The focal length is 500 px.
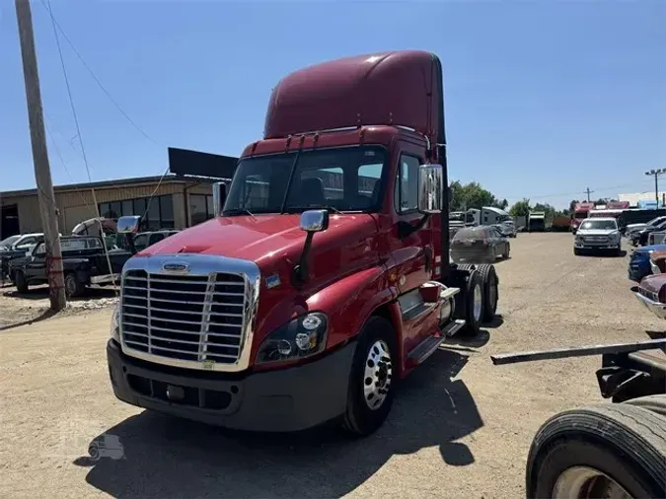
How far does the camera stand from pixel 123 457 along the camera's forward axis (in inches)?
162

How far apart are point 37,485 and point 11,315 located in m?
10.6

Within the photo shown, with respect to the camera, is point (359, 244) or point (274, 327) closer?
point (274, 327)

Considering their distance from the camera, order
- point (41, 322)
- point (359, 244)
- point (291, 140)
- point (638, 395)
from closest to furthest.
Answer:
point (638, 395)
point (359, 244)
point (291, 140)
point (41, 322)

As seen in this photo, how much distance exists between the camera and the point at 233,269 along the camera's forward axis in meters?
3.76

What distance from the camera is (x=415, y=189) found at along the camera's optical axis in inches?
219

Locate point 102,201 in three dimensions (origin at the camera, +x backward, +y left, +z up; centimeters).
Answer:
(-3059, 1405, 291)

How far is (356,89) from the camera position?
5863mm

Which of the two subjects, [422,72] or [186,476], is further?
[422,72]

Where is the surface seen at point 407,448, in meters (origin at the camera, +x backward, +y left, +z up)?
(-4.18, -0.62, -1.65)

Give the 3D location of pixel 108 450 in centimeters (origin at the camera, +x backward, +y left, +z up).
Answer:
(-427, 191, -170)

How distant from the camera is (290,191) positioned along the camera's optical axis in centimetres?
521

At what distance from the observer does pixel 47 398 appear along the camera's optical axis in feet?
18.5

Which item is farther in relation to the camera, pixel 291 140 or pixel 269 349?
pixel 291 140

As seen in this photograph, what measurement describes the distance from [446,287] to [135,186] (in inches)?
1011

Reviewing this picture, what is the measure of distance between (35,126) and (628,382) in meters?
13.6

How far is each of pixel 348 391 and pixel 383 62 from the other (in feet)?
12.8

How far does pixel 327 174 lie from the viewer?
17.0 feet

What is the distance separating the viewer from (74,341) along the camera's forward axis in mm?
8484

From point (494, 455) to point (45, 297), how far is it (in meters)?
15.6

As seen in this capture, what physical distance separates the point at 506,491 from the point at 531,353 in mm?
991

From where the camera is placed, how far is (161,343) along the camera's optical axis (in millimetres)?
4031

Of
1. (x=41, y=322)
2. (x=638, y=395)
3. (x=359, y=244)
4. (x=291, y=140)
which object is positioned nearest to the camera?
(x=638, y=395)
